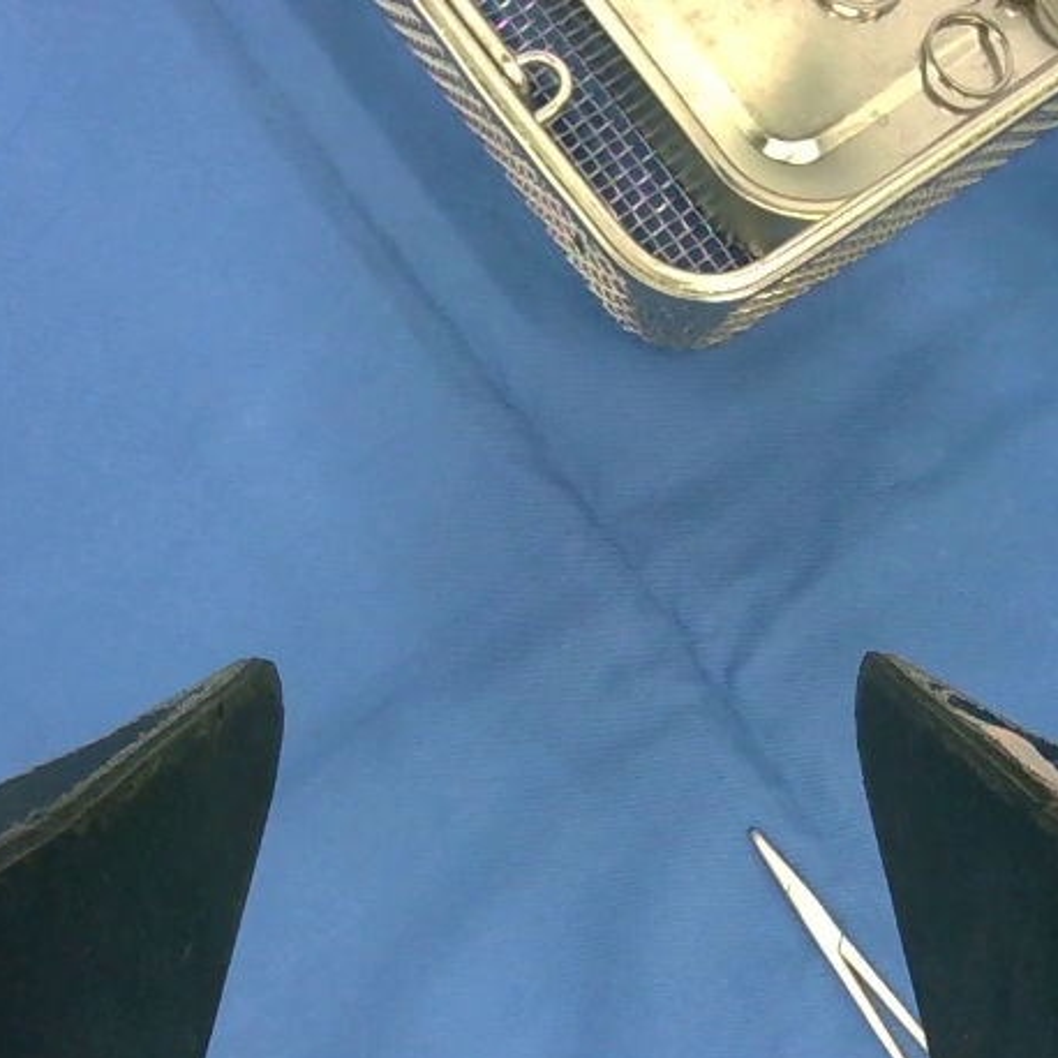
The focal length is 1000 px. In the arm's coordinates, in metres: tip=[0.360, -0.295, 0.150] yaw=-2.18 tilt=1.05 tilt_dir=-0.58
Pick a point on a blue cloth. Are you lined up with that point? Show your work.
Blue cloth: pixel (116, 382)
Where the gripper would land if lowered straight down: (590, 702)
Error right in the picture ≈ -0.139 m
Error up in the picture ≈ 0.094 m
Picture right, in the arm's axes = (cos(yaw), sin(yaw)) = (cos(-2.18), sin(-2.18)) = (-0.572, -0.820)
Picture up, in the arm's axes = (-sin(yaw), cos(yaw)) = (0.820, -0.572)
Move = error right × picture right + error up × picture up = -0.139 × (-0.572, -0.820) + 0.094 × (0.820, -0.572) = (0.157, 0.060) m
Goal = tip + move = (0.360, -0.295) + (0.157, 0.060) = (0.517, -0.235) m
Length of the move = √(0.157² + 0.060²) = 0.168 m
Lined up (within 0.02 m)? 0.168 ≥ 0.02, so no
